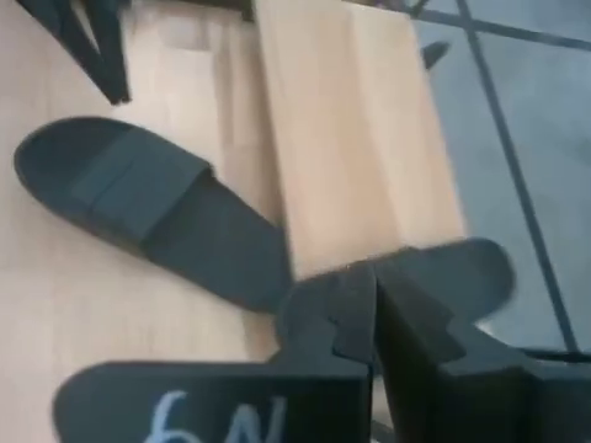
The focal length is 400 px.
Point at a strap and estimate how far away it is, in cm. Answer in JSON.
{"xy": [134, 182], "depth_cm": 28.6}
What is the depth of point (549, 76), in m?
2.23
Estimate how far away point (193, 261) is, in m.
0.32
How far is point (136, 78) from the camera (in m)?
0.37
